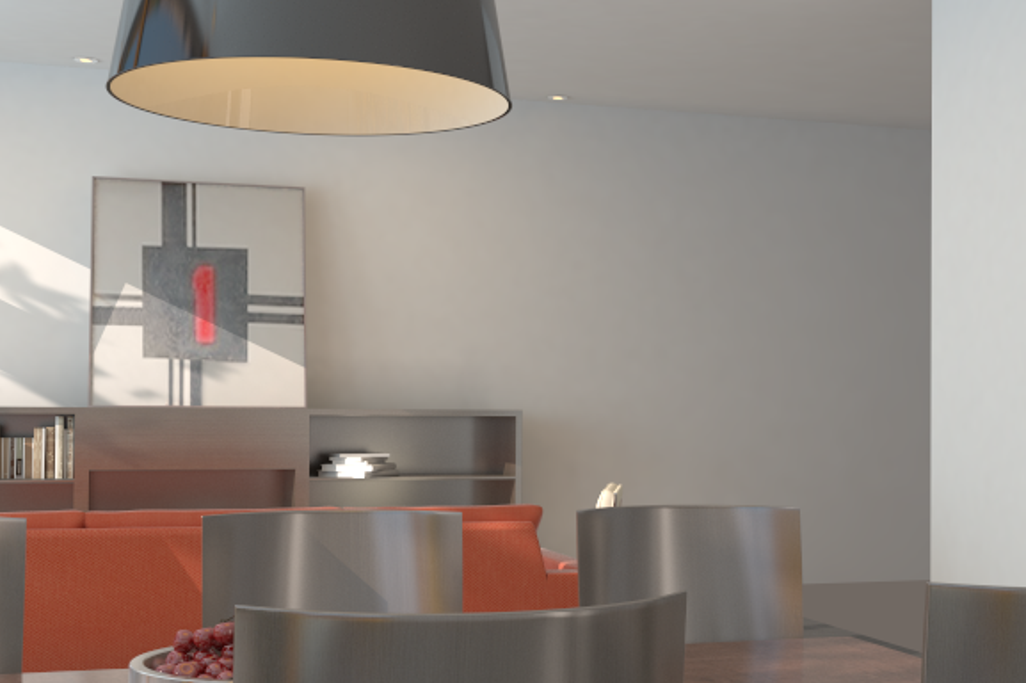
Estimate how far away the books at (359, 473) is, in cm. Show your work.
Opposite edges: (318, 474), (395, 471)
True size ≈ 45.6 cm
Apparent size = √((395 - 318)² + (474 - 471)²) = 77 px
Focal length ≈ 1580 px
Depth = focal length · true size / apparent size = 1580 · 45.6 / 77 = 935.7 cm
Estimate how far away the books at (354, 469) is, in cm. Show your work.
Opposite edges: (320, 470), (396, 470)
True size ≈ 44.3 cm
Apparent size = 396 - 320 = 76 px
Depth = focal length · true size / apparent size = 1580 · 44.3 / 76 = 921.0 cm
